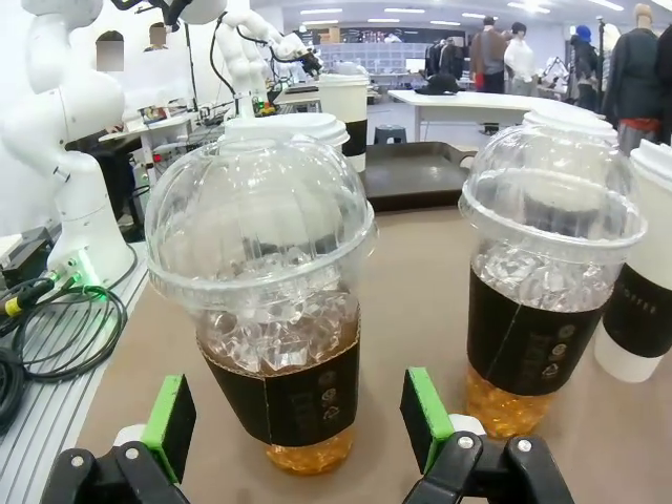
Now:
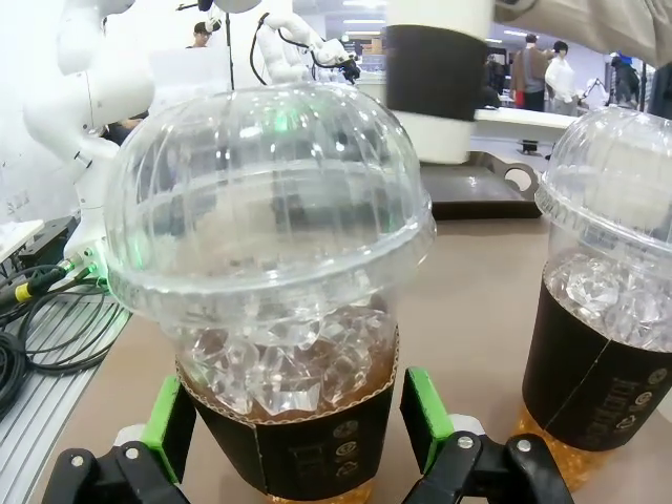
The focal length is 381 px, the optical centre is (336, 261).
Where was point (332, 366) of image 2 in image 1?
[314, 333]
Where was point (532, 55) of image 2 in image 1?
[491, 37]
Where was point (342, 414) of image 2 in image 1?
[324, 365]
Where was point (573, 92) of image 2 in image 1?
[533, 72]
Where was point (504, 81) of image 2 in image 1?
[463, 63]
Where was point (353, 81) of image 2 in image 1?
[312, 73]
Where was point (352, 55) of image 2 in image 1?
[310, 48]
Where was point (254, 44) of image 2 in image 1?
[213, 43]
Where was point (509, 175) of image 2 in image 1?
[464, 163]
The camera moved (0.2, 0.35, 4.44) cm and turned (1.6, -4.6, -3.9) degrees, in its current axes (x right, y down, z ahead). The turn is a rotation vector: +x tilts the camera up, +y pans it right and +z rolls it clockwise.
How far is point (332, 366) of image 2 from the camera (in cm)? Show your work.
Match in image 1: (314, 333)
Lens distortion: small
With the camera's turn undone = (314, 333) rotated by (-1.6, 4.6, 3.9) degrees = (339, 343)
Parallax in y = 343 - 366 = -23 px
Pixels from centre = 343 - 261 = 82 px
Depth = (focal length × move down - pixels from centre × move ahead) / parallax = (381 × 0.35 - 82 × 4.44) / (-23) = (133.35 - 364.08) / (-23) = -230.73 / (-23) = 10.0 cm
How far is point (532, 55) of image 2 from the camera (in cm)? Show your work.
Match in image 1: (491, 37)
Lens distortion: too large to triangulate
Depth by eye ≈ 416.5 cm
